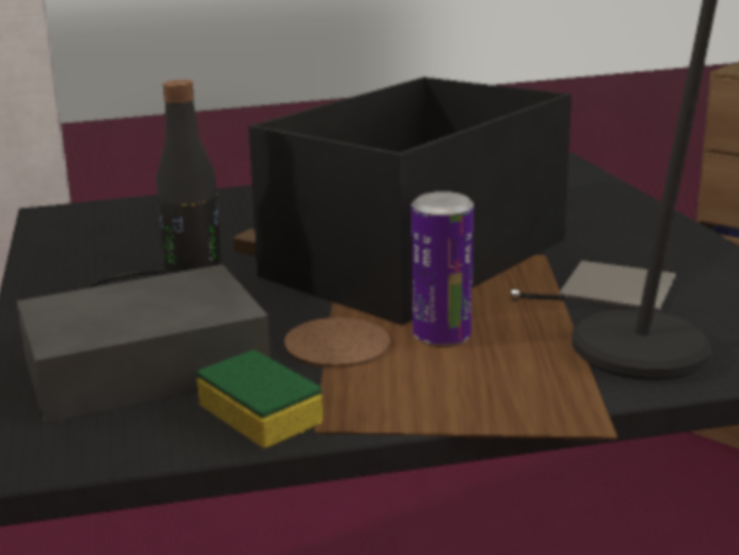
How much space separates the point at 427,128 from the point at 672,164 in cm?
43.7

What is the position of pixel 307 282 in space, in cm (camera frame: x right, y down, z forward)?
(-6.5, 0.6, 104.0)

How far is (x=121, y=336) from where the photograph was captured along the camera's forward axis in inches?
32.37

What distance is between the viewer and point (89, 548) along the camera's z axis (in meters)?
1.87

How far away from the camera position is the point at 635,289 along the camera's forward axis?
1.04 meters

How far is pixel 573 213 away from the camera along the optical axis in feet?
4.18

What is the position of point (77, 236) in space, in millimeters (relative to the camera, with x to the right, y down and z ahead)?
(-368, -51, 1229)

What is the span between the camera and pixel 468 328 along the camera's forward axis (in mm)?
932

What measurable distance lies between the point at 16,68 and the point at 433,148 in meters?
1.25

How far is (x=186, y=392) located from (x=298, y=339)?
0.13 meters

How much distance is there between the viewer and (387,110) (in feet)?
3.90

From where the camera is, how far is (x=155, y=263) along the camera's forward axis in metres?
1.14

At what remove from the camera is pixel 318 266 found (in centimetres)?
102.3
